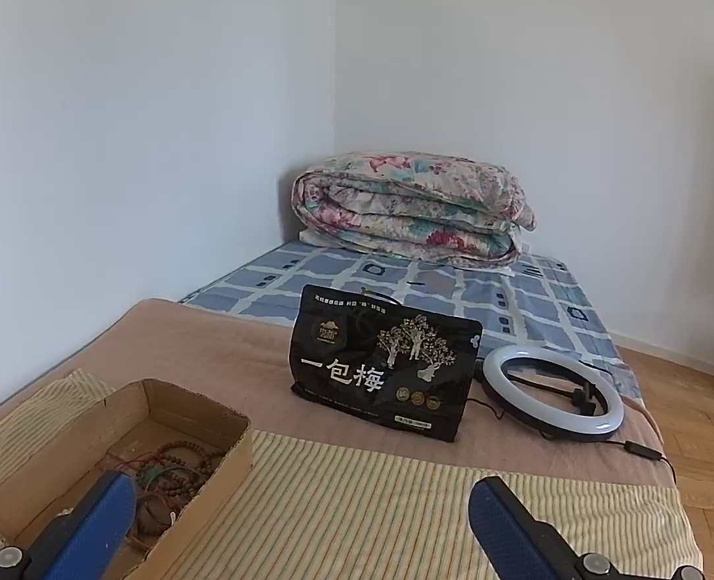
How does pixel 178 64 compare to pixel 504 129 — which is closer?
pixel 178 64

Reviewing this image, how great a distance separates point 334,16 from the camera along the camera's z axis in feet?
4.741

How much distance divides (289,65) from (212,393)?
1.114 meters

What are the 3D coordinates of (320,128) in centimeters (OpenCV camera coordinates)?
(-12.3, -64.6, 151.6)

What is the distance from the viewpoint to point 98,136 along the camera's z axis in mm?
559

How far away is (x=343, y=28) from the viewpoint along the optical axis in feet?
4.852

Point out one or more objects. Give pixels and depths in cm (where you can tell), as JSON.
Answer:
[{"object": "box", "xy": [190, 418], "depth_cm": 41.9}, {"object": "tan blanket", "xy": [229, 353], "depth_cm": 61.9}, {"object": "brown beads", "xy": [177, 464], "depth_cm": 36.7}, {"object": "white ring light", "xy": [551, 392]}]

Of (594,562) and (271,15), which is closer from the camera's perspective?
(594,562)

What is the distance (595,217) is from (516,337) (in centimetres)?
102.9

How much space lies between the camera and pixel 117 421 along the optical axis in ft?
1.281

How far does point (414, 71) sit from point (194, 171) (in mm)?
1085

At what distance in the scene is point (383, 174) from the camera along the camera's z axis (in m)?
1.173

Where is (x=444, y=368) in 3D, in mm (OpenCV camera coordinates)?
(105, 89, 464)

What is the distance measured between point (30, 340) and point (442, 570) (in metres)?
0.653

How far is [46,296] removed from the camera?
1.670 ft

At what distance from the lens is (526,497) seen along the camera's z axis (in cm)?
38.0

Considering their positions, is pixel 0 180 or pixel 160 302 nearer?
pixel 0 180

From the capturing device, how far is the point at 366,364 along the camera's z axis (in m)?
0.498
